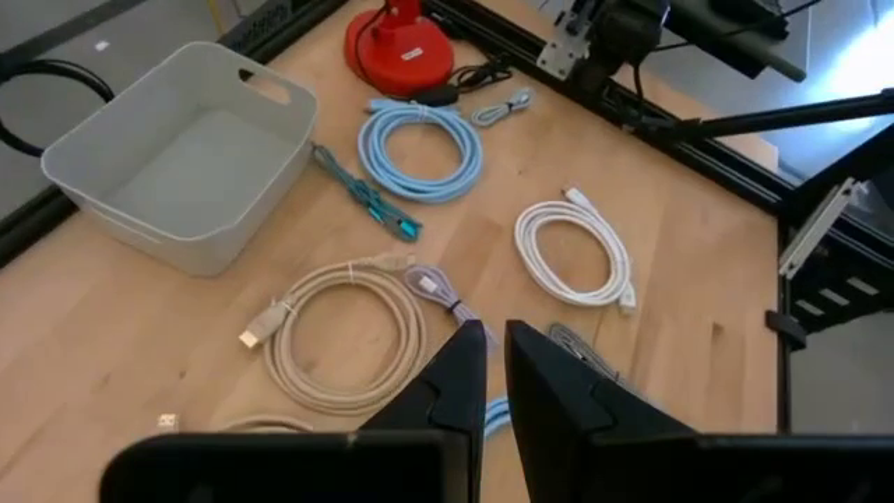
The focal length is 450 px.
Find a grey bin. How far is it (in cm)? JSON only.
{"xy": [182, 162], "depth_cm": 44.9}
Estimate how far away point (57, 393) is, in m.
0.333
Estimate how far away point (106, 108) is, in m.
0.363
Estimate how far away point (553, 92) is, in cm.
68.3
